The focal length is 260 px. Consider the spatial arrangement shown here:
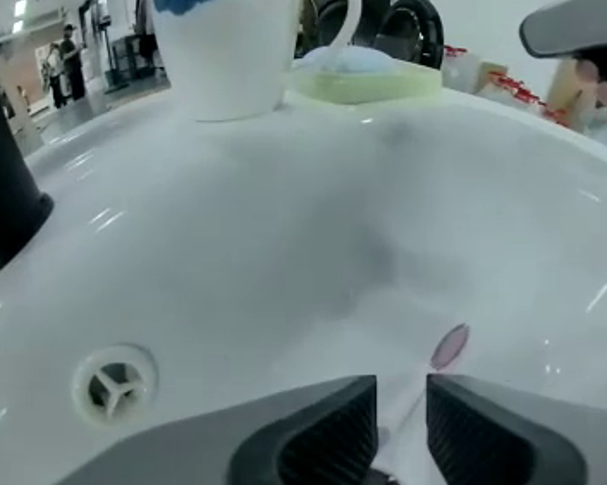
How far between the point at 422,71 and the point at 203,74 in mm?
170

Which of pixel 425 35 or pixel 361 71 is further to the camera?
pixel 425 35

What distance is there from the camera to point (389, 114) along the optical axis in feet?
0.47

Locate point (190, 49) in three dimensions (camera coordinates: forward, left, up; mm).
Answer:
(101, 54, 81)

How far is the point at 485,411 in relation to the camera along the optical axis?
5.6 cm

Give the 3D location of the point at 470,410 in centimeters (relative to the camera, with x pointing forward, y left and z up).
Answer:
(6.1, -4.8, -5.5)

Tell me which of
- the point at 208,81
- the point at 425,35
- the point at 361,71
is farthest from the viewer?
the point at 425,35

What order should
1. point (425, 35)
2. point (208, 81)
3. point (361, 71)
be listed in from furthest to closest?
point (425, 35) → point (361, 71) → point (208, 81)

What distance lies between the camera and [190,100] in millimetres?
126

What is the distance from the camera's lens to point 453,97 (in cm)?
17.5

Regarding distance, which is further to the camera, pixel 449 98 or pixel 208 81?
pixel 449 98

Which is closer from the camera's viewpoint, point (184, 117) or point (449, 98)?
point (184, 117)

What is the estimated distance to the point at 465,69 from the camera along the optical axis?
1196 mm

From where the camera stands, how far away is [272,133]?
13.1 centimetres

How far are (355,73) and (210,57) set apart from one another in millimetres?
92

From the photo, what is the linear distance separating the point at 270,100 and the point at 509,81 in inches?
60.90

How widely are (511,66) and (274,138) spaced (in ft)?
6.98

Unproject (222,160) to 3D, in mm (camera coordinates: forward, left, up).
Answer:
(121, 38, 37)

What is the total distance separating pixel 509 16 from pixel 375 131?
2.16 m

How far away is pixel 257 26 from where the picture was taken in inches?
3.91

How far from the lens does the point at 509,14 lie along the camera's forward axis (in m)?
1.04

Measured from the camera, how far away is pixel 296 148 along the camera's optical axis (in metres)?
0.13

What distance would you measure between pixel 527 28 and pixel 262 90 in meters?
0.14
